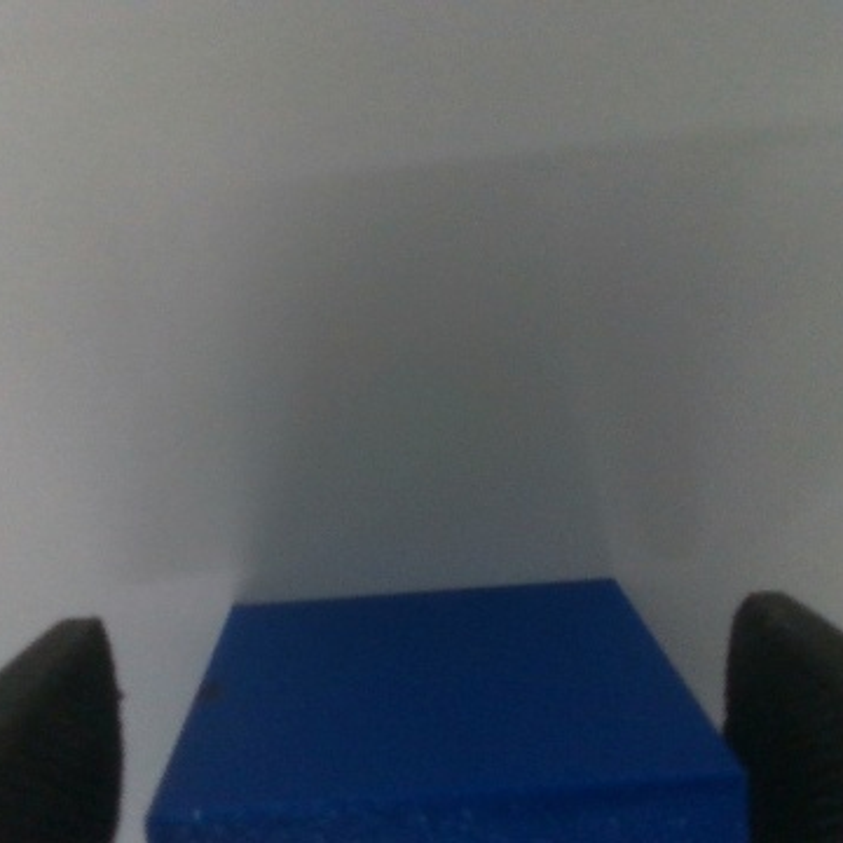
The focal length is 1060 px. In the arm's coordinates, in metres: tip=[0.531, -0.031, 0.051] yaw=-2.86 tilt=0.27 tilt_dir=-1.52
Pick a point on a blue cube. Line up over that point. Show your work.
Blue cube: at (443, 713)
Spot straight below the gripper: (425, 680)
Error right in the image ≈ 0.001 m
Error up in the image ≈ -0.003 m
Image right, in the arm's axes = (cos(yaw), sin(yaw)) = (cos(-2.86), sin(-2.86)) = (-0.961, -0.278)
Image up, in the arm's axes = (-sin(yaw), cos(yaw)) = (0.278, -0.961)
Move = error right × image right + error up × image up = 0.001 × (-0.961, -0.278) + (-0.003) × (0.278, -0.961) = (-0.002, 0.003) m
Goal = tip + move = (0.531, -0.031) + (-0.002, 0.003) = (0.529, -0.028) m
Distance to move = √((-0.002)² + 0.003²) = 0.004 m
Already lined up (within 0.02 m)? 0.004 < 0.02, so yes
